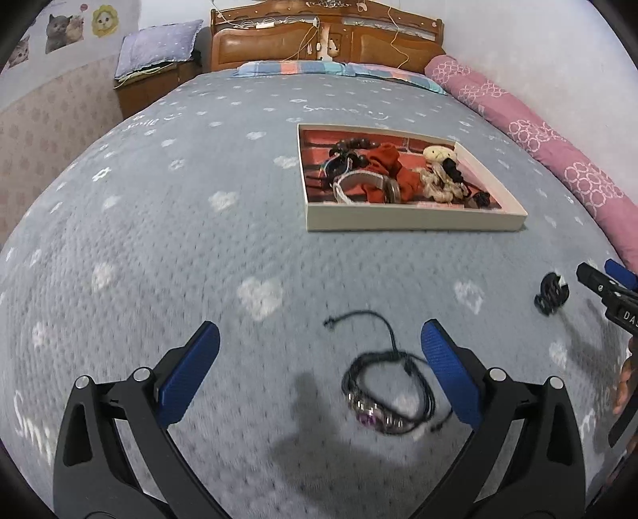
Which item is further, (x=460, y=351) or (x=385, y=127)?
(x=385, y=127)

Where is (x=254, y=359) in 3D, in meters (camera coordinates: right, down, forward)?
(-0.047, 0.077, 0.165)

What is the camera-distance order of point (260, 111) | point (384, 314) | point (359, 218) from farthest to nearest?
point (260, 111) → point (359, 218) → point (384, 314)

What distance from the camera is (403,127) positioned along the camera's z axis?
1.750 ft

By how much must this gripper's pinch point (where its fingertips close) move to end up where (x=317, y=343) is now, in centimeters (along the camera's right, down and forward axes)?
(-0.1, 3.2, 4.7)

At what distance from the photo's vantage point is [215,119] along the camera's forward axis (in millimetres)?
518

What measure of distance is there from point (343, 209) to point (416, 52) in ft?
6.20

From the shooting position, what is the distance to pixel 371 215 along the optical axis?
0.24 meters

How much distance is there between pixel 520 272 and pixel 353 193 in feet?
0.80

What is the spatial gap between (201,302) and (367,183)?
222mm

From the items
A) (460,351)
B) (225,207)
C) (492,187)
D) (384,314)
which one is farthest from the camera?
(492,187)

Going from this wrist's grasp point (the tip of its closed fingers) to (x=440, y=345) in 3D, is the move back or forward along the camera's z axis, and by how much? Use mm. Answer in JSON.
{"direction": "back", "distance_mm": 41}

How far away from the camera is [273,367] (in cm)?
16.2

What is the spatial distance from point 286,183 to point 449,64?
1.68 m

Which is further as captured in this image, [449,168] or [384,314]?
[449,168]

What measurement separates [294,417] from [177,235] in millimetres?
216

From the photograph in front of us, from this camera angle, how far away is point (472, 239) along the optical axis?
0.27 metres

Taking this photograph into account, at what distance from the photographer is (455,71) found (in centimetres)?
107.5

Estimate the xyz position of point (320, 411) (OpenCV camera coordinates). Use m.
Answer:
(0.001, 0.106, 0.142)

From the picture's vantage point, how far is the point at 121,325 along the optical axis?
162mm

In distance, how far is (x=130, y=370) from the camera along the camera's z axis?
0.14m

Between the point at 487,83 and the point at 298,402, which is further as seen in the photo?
the point at 487,83

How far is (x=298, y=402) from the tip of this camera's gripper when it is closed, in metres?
0.07

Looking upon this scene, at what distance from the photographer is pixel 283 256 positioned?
0.23m

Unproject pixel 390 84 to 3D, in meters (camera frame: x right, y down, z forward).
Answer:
(0.382, -0.907, 1.055)

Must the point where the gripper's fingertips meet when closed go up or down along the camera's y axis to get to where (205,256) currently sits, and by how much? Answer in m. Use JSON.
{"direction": "up", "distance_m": 0.033}

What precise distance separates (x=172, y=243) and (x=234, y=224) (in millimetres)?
72
